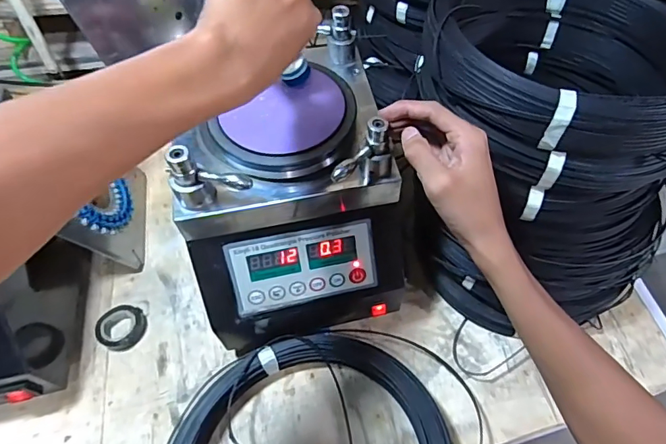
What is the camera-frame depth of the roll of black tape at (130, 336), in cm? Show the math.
Edge pixels: (94, 328), (147, 327)
Physical size parallel to the image plane ~ 6.6 cm
Size in the image = sqrt((147 - 94)**2 + (328 - 327)**2) = 53 px
Focal length ~ 460 px
Depth = focal length * physical size / size in the image = 460 * 6.6 / 53 = 57.3 cm
